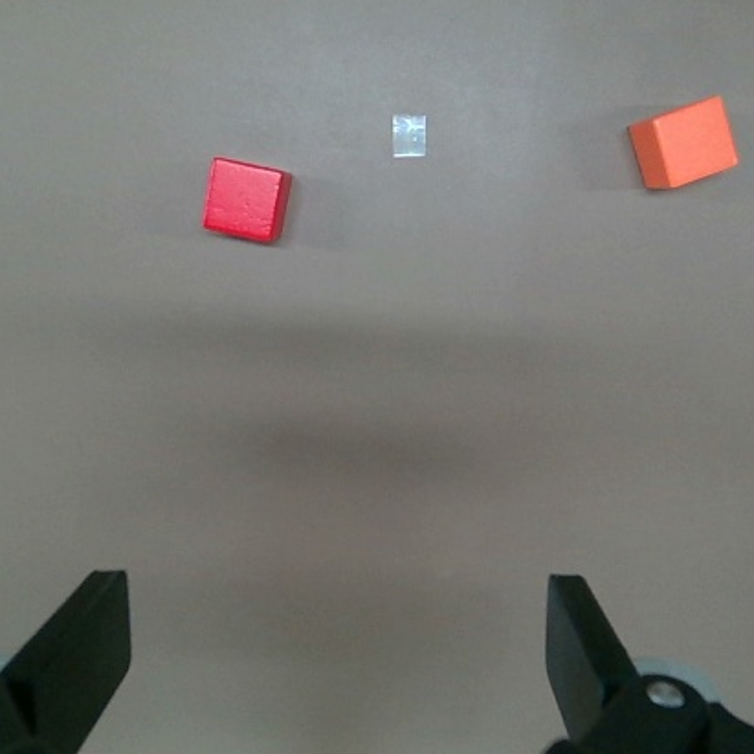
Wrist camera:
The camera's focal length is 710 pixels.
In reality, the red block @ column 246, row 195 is 2.1 in wide.
